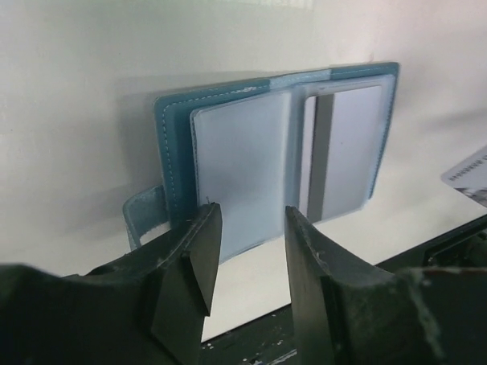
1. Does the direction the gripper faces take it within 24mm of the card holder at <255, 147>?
yes
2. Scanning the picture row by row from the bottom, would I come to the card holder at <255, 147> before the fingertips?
No.
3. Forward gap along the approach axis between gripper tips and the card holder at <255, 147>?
3.0cm ahead.
